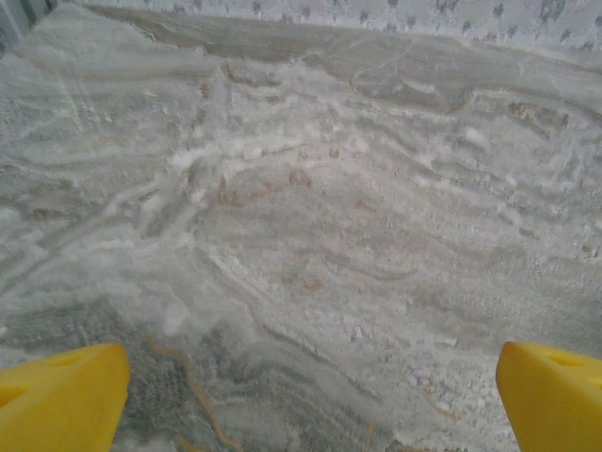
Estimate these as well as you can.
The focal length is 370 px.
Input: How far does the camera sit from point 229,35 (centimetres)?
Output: 34.1 cm
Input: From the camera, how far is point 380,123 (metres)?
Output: 0.272 m
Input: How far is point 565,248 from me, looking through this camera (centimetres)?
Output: 21.1 cm
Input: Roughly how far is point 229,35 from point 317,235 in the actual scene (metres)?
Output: 0.242 m
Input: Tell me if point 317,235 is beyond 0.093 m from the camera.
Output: yes
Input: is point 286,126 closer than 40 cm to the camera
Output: yes
